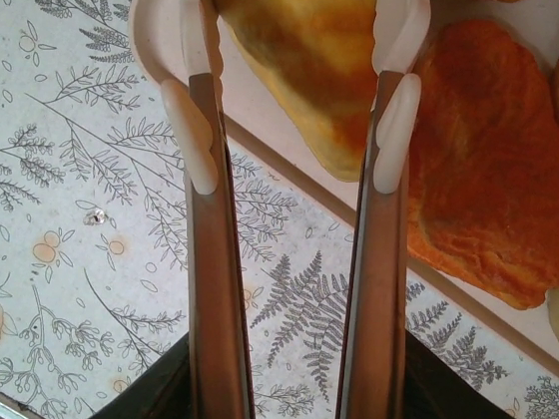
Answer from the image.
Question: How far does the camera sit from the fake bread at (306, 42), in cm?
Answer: It's 13.4 cm away.

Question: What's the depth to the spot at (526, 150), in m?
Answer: It's about 0.164 m away.

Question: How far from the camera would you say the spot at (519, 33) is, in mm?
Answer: I'd estimate 193 mm.

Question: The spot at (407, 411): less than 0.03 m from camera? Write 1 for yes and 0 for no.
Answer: 0

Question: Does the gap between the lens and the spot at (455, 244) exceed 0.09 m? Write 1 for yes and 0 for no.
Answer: 1

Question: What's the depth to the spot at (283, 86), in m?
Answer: Somewhere near 0.142 m.

